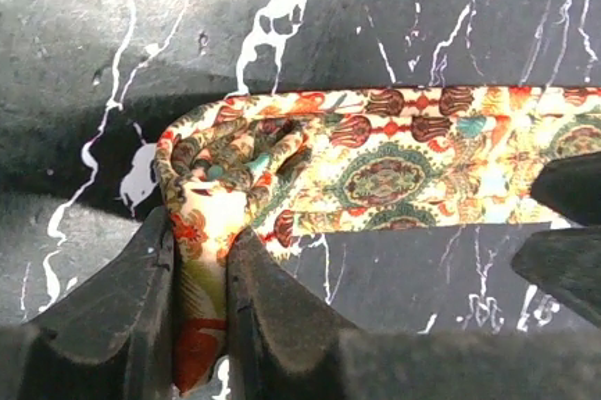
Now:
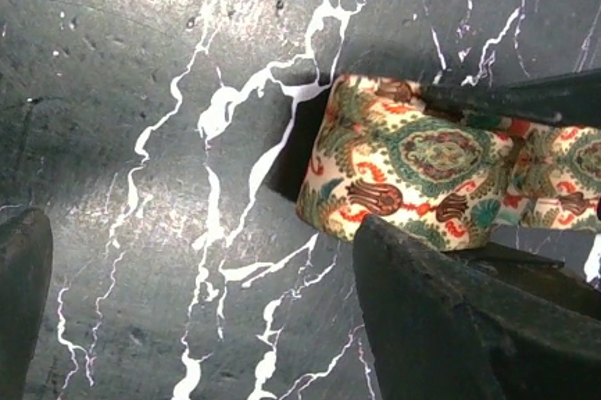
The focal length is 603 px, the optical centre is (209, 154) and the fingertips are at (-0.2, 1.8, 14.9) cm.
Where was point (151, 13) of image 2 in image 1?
[46, 72]
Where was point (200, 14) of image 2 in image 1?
[107, 65]
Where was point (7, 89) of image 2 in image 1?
out of view
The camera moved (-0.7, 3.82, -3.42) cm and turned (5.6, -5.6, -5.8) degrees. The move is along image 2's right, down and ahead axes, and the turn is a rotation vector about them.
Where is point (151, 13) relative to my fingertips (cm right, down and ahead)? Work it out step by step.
Match in image 1: (46, 72)
Lens distortion: small
Corrected for the turn = (46, 72) rotated by (-5.6, 5.6, 5.8) degrees = (115, 120)
Shift in y = 120 - 13 = 107 px
Pixels from centre = 120 - 154 = -34 px
Depth = (focal length * move down - pixels from centre * move ahead) / shift = (603 * 3.82 - (-34) * (-3.42)) / 107 = (2303.46 - 116.28) / 107 = 2187.18 / 107 = 20.4 cm
Right of the camera = (x - centre x) * depth / focal length = (151 - 209) * 20.4 / 603 = -2.0 cm
Down from the camera = (y - centre y) * depth / focal length = (13 - 154) * 20.4 / 603 = -4.8 cm
Offset = (right, down, depth) - fingertips = (-2.0, -4.8, 20.4) - (-0.2, 1.8, 14.9) = (-1.8, -6.6, 5.5) cm
Between the fingers? no
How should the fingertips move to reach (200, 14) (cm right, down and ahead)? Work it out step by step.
Match in image 1: (107, 65)
Lens distortion: small
Corrected for the turn = (107, 65) rotated by (-5.6, 5.6, 5.8) degrees = (174, 118)
Shift in y = 118 - 14 = 104 px
Pixels from centre = 118 - 154 = -36 px
Depth = (focal length * move down - pixels from centre * move ahead) / shift = (603 * 3.82 - (-36) * (-3.42)) / 104 = (2303.46 - 123.12) / 104 = 2180.34 / 104 = 21.0 cm
Right of the camera = (x - centre x) * depth / focal length = (200 - 209) * 21.0 / 603 = -0.3 cm
Down from the camera = (y - centre y) * depth / focal length = (14 - 154) * 21.0 / 603 = -4.9 cm
Offset = (right, down, depth) - fingertips = (-0.3, -4.9, 21.0) - (-0.2, 1.8, 14.9) = (-0.1, -6.7, 6.1) cm
Between the fingers? no
